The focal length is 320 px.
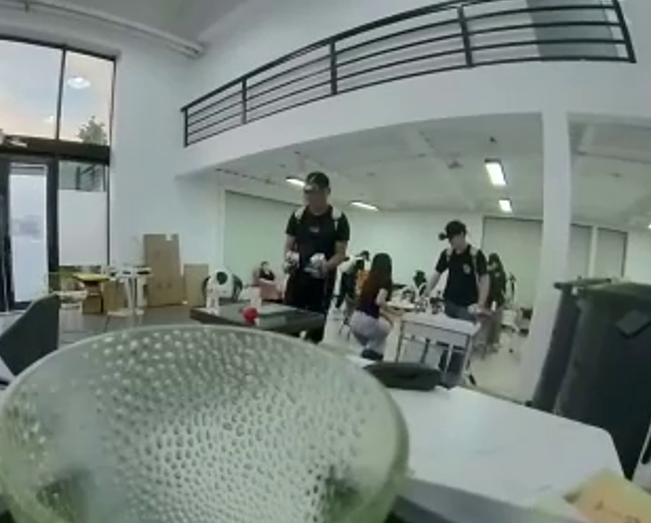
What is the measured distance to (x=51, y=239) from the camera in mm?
3823

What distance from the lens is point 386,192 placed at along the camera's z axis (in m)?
6.67

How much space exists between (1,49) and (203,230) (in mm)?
4883

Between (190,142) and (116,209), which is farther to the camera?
(190,142)

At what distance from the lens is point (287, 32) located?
4265 mm

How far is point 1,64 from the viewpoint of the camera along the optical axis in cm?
295.9

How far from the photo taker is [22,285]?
3420 mm

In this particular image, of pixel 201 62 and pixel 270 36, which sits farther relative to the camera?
pixel 201 62

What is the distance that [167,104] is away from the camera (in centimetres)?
525.4

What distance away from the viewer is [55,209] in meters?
3.88

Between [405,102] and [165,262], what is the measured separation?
4.34 metres

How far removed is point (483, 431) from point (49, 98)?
6266mm

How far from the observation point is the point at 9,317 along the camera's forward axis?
3111 millimetres

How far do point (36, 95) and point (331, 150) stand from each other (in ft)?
15.33

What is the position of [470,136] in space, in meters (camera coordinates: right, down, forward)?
(1.653, -1.378, 3.675)

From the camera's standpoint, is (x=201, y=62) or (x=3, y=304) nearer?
(x=3, y=304)

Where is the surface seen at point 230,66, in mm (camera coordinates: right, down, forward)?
(-1327, -3306, 4939)
